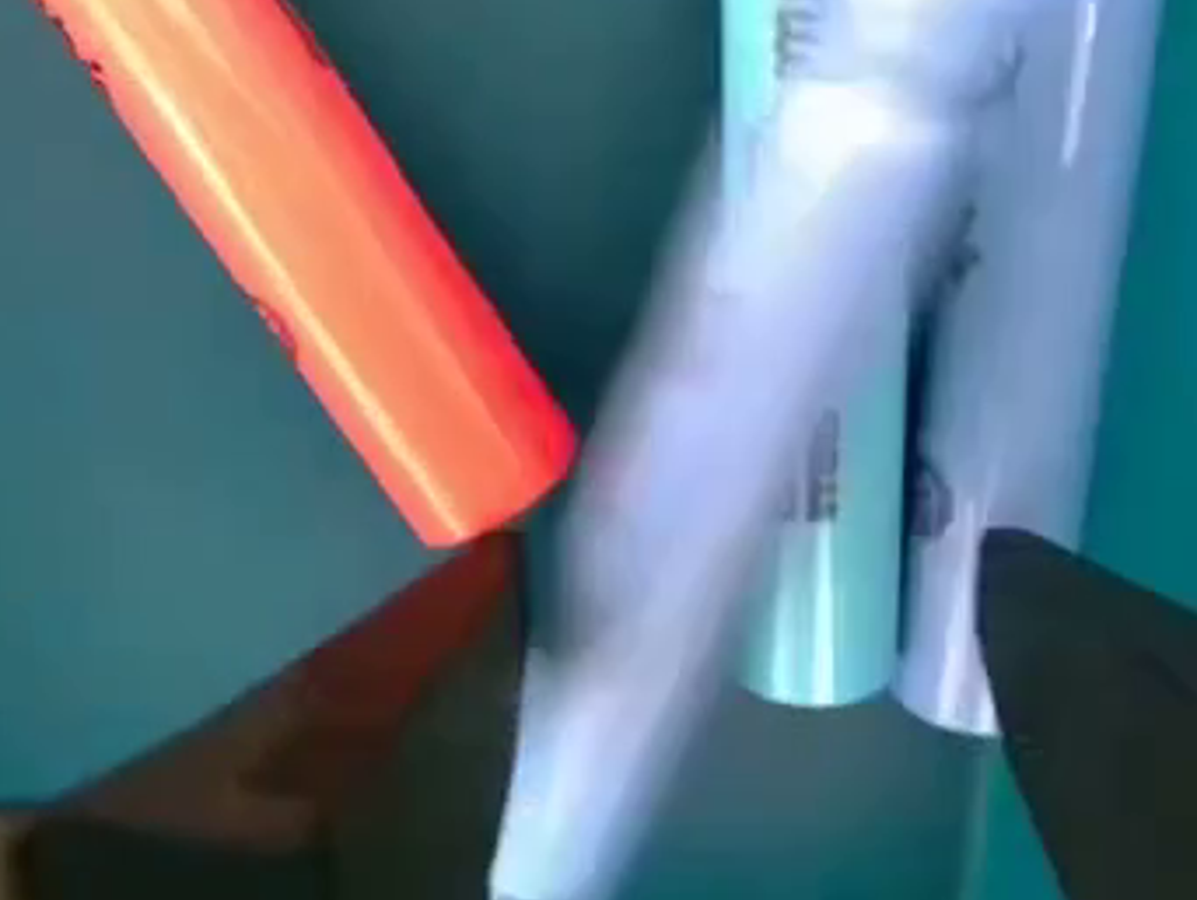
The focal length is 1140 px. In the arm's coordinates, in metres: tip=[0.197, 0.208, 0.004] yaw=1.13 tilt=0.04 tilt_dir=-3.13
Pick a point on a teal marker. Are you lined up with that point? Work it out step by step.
Teal marker: at (841, 579)
Going straight down, the gripper lands at: (765, 588)
Error right in the image ≈ 0.008 m
Error up in the image ≈ 0.000 m
Image right, in the arm's axes = (cos(yaw), sin(yaw)) = (cos(1.13), sin(1.13)) = (0.427, 0.904)
Image up, in the arm's axes = (-sin(yaw), cos(yaw)) = (-0.904, 0.427)
Move = error right × image right + error up × image up = 0.008 × (0.427, 0.904) + 0.000 × (-0.904, 0.427) = (0.003, 0.007) m
New position = tip + move = (0.197, 0.208) + (0.003, 0.007) = (0.200, 0.215) m
Distance to move = √(0.003² + 0.007²) = 0.008 m
Lined up (within 0.02 m)? 0.008 < 0.02, so yes
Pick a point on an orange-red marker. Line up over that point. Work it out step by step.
Orange-red marker: at (215, 155)
Going straight down, the gripper lands at: (765, 588)
Error right in the image ≈ -0.046 m
Error up in the image ≈ 0.042 m
Image right, in the arm's axes = (cos(yaw), sin(yaw)) = (cos(1.13), sin(1.13)) = (0.427, 0.904)
Image up, in the arm's axes = (-sin(yaw), cos(yaw)) = (-0.904, 0.427)
Move = error right × image right + error up × image up = -0.046 × (0.427, 0.904) + 0.042 × (-0.904, 0.427) = (-0.058, -0.024) m
New position = tip + move = (0.197, 0.208) + (-0.058, -0.024) = (0.139, 0.184) m
Distance to move = √((-0.058)² + (-0.024)²) = 0.063 m
Lined up already (within 0.02 m)? 0.063 ≥ 0.02, so no
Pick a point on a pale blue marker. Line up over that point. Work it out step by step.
Pale blue marker: at (845, 278)
Going straight down, the gripper lands at: (765, 588)
Error right in the image ≈ 0.006 m
Error up in the image ≈ 0.032 m
Image right, in the arm's axes = (cos(yaw), sin(yaw)) = (cos(1.13), sin(1.13)) = (0.427, 0.904)
Image up, in the arm's axes = (-sin(yaw), cos(yaw)) = (-0.904, 0.427)
Move = error right × image right + error up × image up = 0.006 × (0.427, 0.904) + 0.032 × (-0.904, 0.427) = (-0.026, 0.019) m
New position = tip + move = (0.197, 0.208) + (-0.026, 0.019) = (0.171, 0.227) m
Distance to move = √((-0.026)² + 0.019²) = 0.032 m
Lined up already (within 0.02 m)? 0.032 ≥ 0.02, so no
